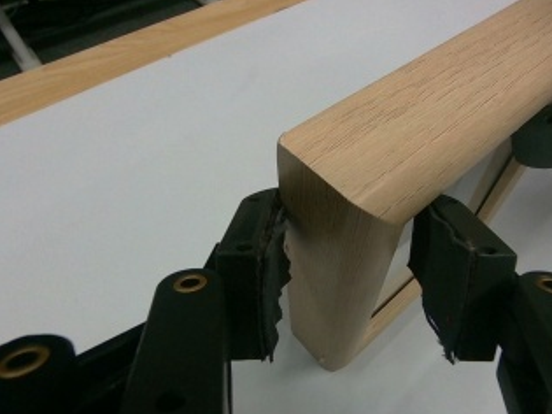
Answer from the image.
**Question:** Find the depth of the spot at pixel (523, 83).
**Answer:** about 0.089 meters

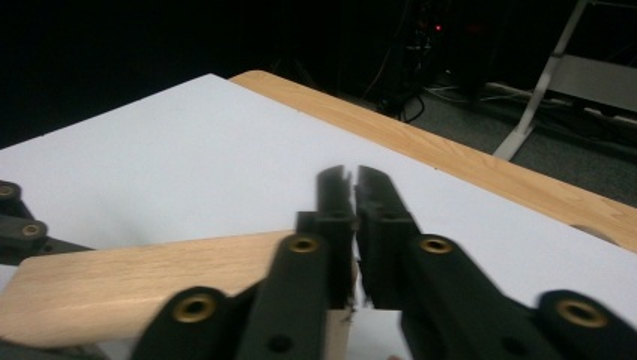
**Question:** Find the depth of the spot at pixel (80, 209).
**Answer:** about 0.304 meters

